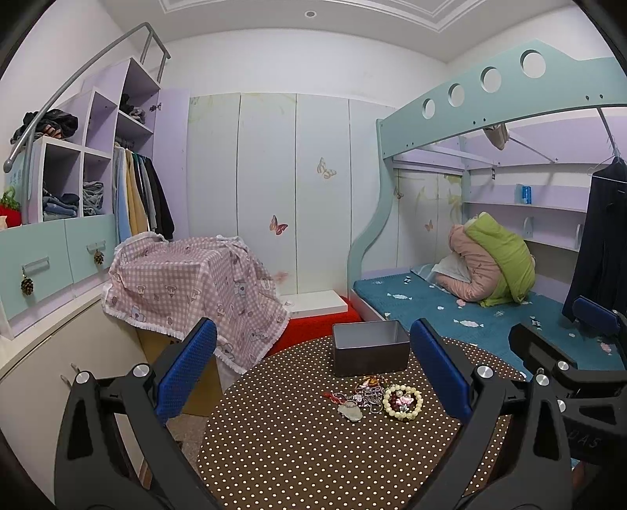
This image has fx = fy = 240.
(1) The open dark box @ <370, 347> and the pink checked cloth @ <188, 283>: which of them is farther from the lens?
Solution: The pink checked cloth
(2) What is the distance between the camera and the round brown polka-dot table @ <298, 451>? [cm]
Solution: 24 cm
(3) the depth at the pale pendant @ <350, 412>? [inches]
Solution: 12 in
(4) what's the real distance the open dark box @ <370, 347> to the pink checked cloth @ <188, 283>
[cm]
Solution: 71 cm
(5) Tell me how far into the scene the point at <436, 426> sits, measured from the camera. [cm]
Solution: 25 cm
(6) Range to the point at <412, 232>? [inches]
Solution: 72 in
